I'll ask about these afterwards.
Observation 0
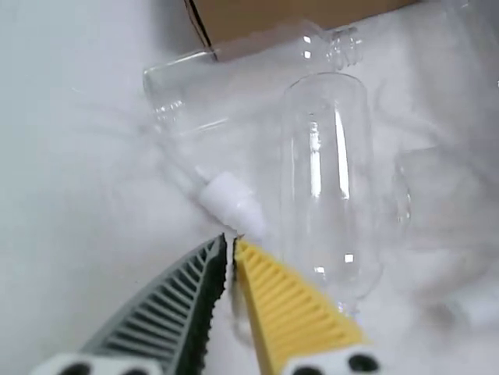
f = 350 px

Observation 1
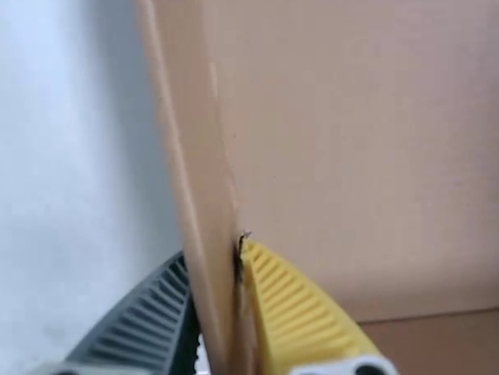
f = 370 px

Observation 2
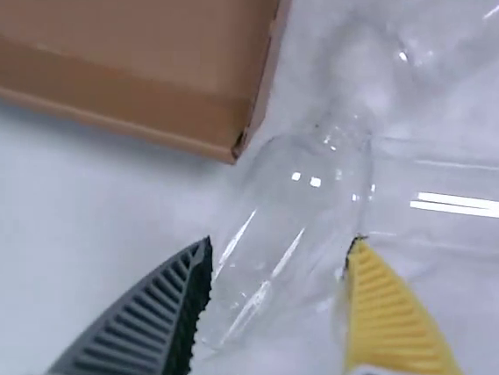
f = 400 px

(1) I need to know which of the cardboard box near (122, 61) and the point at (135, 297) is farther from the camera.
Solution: The cardboard box near (122, 61).
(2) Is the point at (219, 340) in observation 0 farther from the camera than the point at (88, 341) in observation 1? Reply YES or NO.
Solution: YES.
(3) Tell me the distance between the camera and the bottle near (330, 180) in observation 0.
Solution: ~18.2 cm.
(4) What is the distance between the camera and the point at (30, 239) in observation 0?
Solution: ~21.1 cm.
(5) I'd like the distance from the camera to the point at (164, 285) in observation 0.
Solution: ~10.3 cm.
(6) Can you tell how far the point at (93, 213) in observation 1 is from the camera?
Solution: ~13.1 cm.
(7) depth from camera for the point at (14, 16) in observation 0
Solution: ~30.6 cm.
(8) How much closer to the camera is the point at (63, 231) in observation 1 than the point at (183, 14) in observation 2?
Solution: 3.0 cm.
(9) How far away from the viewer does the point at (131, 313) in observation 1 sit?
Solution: ~9.3 cm.
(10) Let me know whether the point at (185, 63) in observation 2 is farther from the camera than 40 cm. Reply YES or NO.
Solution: NO.
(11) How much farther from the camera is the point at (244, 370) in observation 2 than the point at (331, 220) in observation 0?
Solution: 5.1 cm.
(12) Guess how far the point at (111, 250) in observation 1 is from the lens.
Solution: ~13.4 cm.
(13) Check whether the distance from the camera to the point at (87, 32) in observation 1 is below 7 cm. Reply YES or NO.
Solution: NO.
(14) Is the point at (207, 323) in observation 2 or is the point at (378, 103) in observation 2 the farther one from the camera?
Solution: The point at (207, 323) in observation 2.
